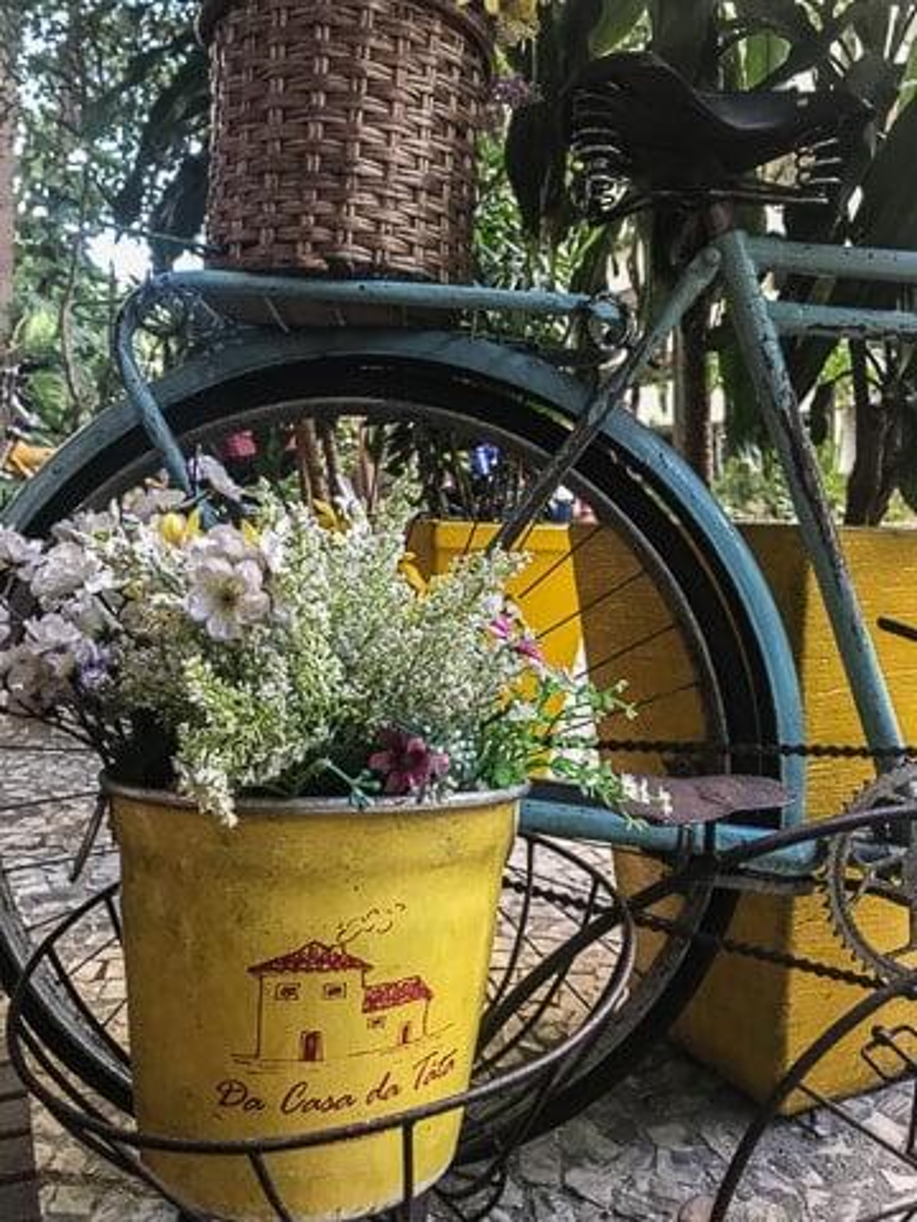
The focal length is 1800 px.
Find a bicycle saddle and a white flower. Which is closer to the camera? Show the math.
Bicycle saddle: pixel (686, 128), depth ≈ 146.7 cm
White flower: pixel (227, 596), depth ≈ 104.3 cm
Depths: 104.3 < 146.7
Closer: white flower
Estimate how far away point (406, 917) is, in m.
1.099
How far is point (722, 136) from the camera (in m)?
1.465
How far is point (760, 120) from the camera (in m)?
1.467
